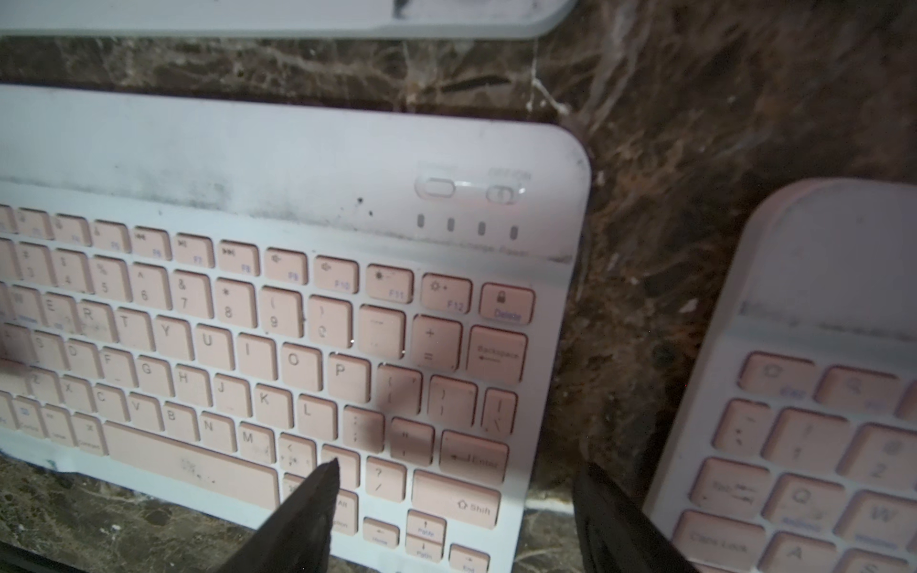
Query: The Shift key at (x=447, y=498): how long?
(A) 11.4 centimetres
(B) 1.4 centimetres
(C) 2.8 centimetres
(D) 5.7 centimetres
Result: (C)
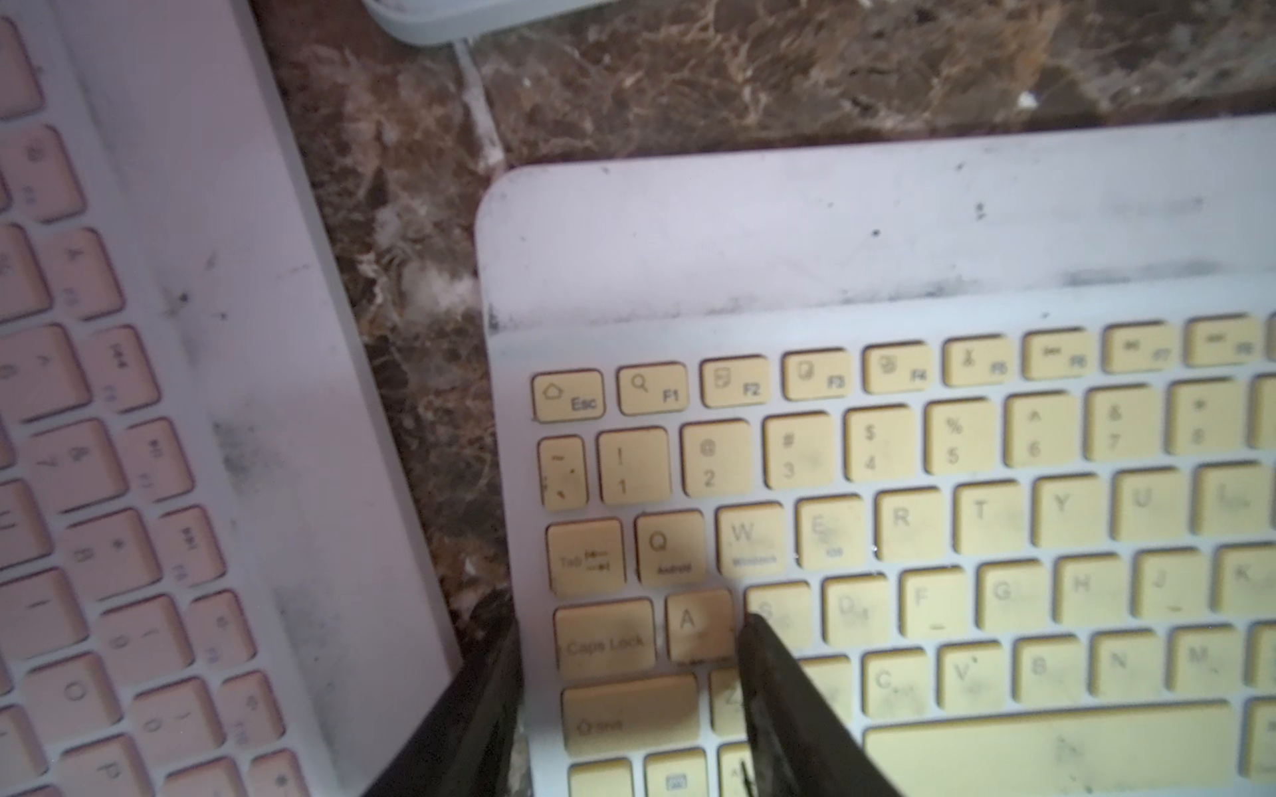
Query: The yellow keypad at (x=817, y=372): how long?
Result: 1.4 centimetres.
